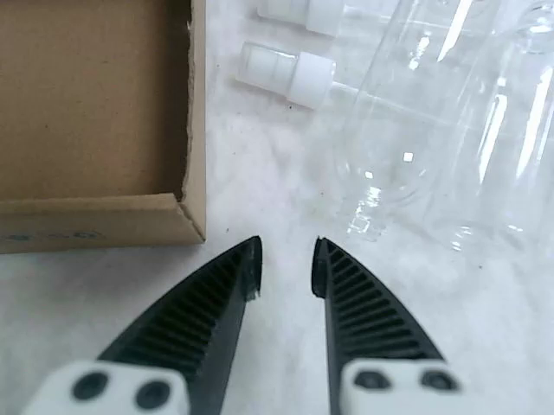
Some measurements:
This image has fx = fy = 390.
Looking at the spot at pixel 84,233 and the spot at pixel 398,187, the one further back is the spot at pixel 398,187.
Looking at the spot at pixel 235,401 and the spot at pixel 153,122, the one further back is the spot at pixel 153,122.
The actual distance between the spot at pixel 84,233 and the spot at pixel 314,236 is close to 8.9 cm.
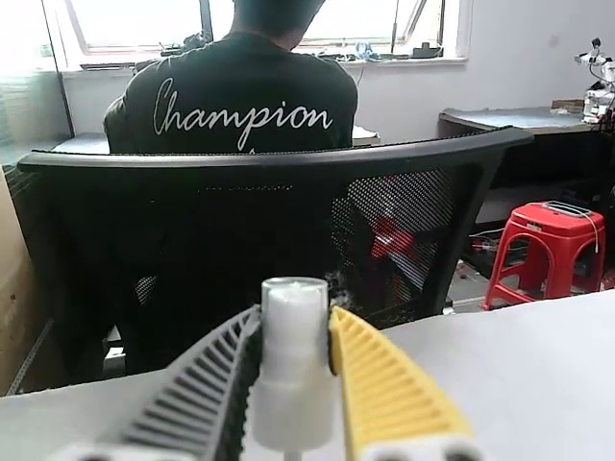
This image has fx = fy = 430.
Looking at the spot at pixel 11,222 and the spot at pixel 33,121, the one further back is the spot at pixel 33,121.
Looking at the spot at pixel 149,117 and the spot at pixel 47,83, the one further back is the spot at pixel 47,83.
The actual distance between the spot at pixel 149,117 and the spot at pixel 136,14 is close to 157.9 cm.
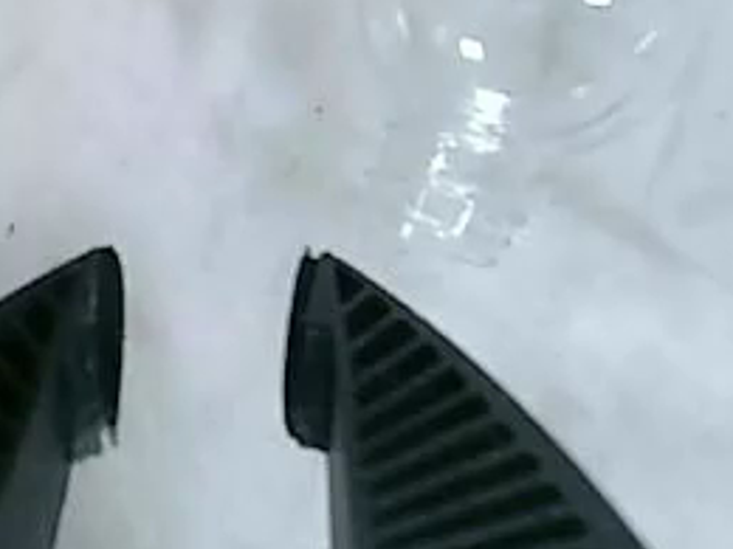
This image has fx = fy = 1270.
The actual distance between the spot at pixel 119,26 and the spot at pixel 616,218 is close to 7.3 cm.
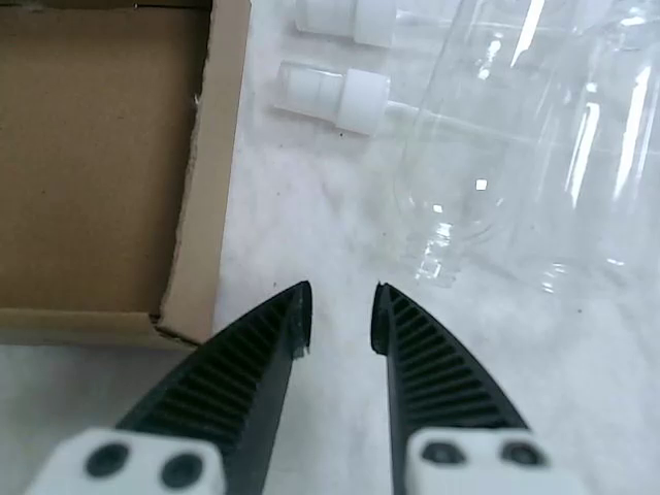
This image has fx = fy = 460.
The actual distance between the spot at pixel 385,405 and the spot at pixel 344,90 is close to 11.5 cm.
